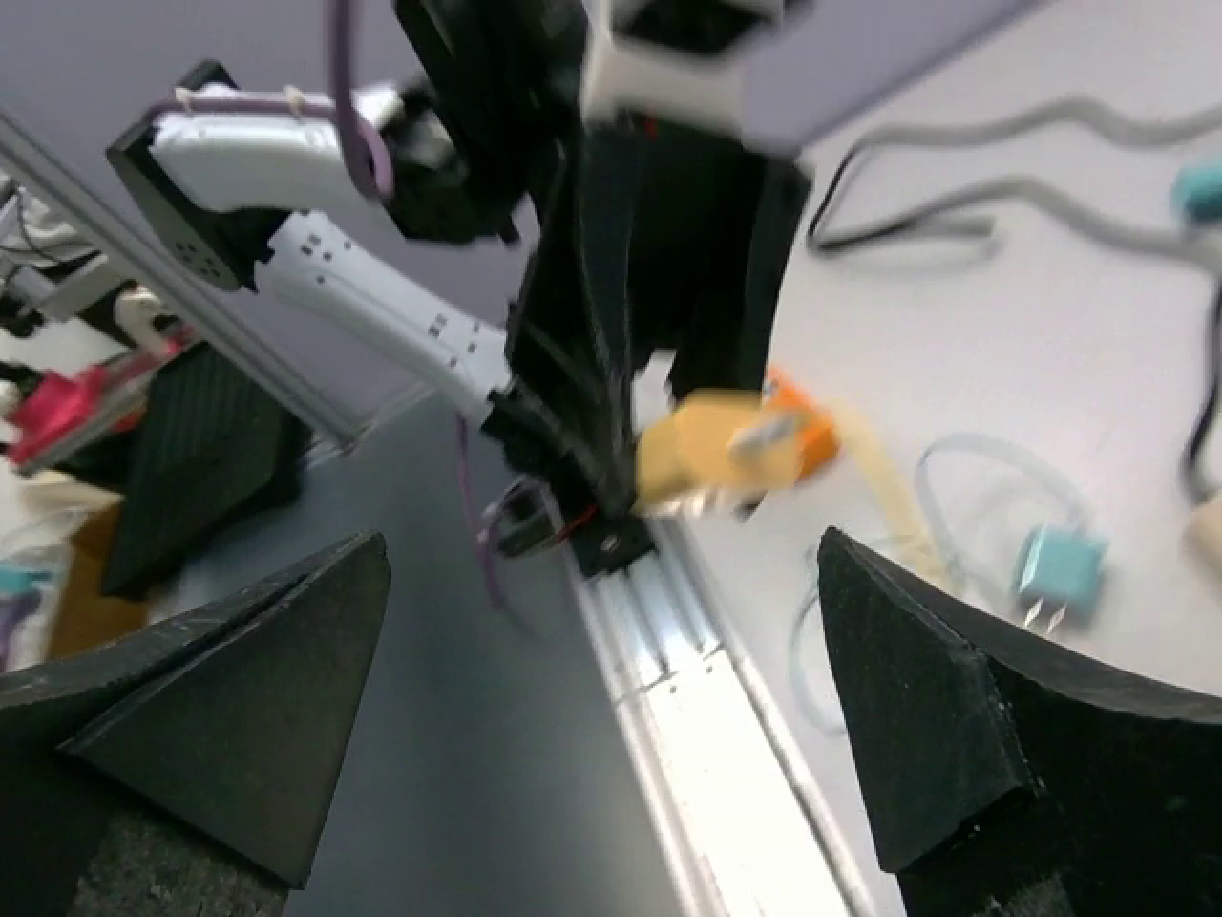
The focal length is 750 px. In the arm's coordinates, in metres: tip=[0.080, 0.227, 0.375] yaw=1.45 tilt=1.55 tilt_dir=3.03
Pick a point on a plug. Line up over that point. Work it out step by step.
Plug: pixel (1058, 574)
Going straight down, the gripper lands at: (914, 869)
Gap right in the picture ≈ 0.119 m
Gap up in the picture ≈ 0.144 m
Picture right, in the arm's axes = (cos(yaw), sin(yaw)) = (cos(1.45), sin(1.45)) = (0.121, 0.993)
Picture up, in the arm's axes = (-sin(yaw), cos(yaw)) = (-0.993, 0.121)
Move = gap right × picture right + gap up × picture up = 0.119 × (0.121, 0.993) + 0.144 × (-0.993, 0.121) = (-0.129, 0.136) m
New position = tip + move = (0.080, 0.227) + (-0.129, 0.136) = (-0.049, 0.363) m
Distance to move = √((-0.129)² + 0.136²) = 0.187 m
Lined up already (within 0.02 m)? 0.187 ≥ 0.02, so no
